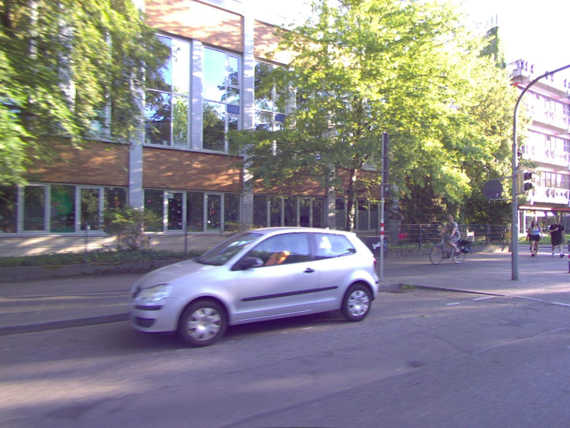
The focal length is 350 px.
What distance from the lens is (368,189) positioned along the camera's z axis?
55.0ft

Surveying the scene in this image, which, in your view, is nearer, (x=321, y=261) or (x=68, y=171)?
(x=321, y=261)

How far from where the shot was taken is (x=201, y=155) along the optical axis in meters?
14.9

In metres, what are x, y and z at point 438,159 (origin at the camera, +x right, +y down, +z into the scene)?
(6.42, -2.18, 14.41)

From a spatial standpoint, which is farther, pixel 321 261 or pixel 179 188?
pixel 179 188

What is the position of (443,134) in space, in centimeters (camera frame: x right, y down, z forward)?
(484, -230, 1047)

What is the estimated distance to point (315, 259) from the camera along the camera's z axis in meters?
5.26

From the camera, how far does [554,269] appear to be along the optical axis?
1073 centimetres

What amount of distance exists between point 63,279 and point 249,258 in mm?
6248

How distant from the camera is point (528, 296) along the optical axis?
708cm

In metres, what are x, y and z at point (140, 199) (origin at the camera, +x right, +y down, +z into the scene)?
(-5.63, -0.54, 13.94)

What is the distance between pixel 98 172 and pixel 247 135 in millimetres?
6001

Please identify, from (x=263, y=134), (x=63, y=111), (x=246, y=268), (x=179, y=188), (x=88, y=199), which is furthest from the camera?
(x=88, y=199)

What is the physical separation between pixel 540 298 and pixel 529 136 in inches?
641

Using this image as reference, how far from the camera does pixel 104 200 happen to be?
13413mm

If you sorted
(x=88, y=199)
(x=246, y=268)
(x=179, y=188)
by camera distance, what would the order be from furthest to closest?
(x=88, y=199), (x=179, y=188), (x=246, y=268)

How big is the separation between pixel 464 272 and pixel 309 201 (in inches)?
349

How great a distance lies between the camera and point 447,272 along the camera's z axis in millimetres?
10167

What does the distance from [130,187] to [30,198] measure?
4922 mm

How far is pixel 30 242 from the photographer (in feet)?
39.9

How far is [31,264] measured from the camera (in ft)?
28.6

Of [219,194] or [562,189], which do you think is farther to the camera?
[562,189]

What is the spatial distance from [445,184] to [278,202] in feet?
31.8
